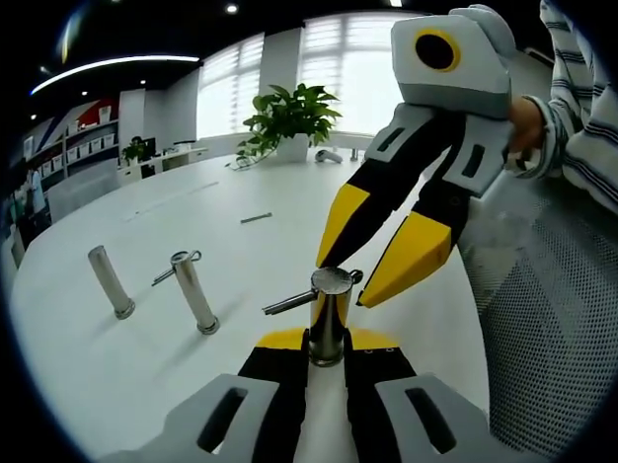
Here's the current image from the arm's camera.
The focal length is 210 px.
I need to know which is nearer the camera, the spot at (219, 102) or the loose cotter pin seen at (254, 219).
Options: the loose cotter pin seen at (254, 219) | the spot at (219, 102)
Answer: the loose cotter pin seen at (254, 219)
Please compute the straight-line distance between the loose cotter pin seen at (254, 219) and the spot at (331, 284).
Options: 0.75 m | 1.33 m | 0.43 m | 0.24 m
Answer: 0.24 m
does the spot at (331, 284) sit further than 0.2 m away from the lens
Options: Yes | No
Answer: No
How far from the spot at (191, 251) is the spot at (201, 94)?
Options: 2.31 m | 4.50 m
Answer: 4.50 m
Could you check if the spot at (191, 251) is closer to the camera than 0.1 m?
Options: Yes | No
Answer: No
